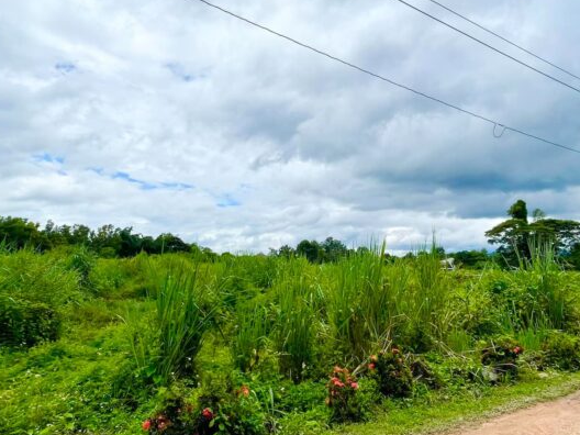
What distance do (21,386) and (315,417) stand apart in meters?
2.76

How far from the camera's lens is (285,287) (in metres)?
5.26

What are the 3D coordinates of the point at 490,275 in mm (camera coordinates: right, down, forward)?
(3596, 1036, 8348)

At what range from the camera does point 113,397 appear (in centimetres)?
425

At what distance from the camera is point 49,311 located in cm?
643

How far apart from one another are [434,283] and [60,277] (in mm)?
6651

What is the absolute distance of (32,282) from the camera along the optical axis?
726 centimetres

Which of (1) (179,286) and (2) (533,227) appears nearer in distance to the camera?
(1) (179,286)

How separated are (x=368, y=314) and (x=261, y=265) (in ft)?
14.1

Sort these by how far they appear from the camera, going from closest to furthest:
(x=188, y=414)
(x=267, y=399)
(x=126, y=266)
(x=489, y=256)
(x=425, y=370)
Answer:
(x=188, y=414), (x=267, y=399), (x=425, y=370), (x=489, y=256), (x=126, y=266)

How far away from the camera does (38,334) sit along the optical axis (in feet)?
20.1

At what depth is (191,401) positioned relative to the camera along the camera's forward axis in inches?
133

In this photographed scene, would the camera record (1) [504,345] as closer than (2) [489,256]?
Yes

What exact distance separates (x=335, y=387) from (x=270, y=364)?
900 mm

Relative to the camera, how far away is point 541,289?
7407 mm

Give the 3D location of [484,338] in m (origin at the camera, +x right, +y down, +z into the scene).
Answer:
(2.60, 1.62, 6.21)

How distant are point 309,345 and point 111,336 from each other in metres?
3.24

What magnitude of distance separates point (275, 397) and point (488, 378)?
244 centimetres

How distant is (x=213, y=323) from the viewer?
451cm

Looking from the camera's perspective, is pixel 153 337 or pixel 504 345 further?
pixel 504 345

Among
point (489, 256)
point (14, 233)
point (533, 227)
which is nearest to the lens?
point (489, 256)

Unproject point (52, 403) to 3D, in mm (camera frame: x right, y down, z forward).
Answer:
(-1975, 1553, 4053)

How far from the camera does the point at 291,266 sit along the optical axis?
6205 millimetres
